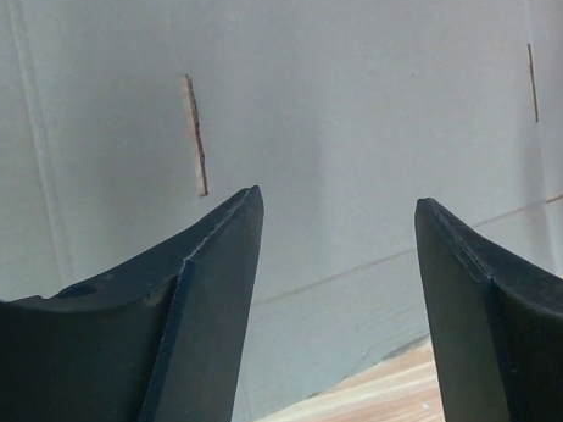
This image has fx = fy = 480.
Q: So is the cardboard located at (371, 61) left of the fingers, or right of them?
[1] right
[2] left
A: 1
Q: How far ahead, along the approach direction, is the cardboard located at (371, 61) from the gripper fingers?
[1] 5 inches
[2] 11 inches
A: 1
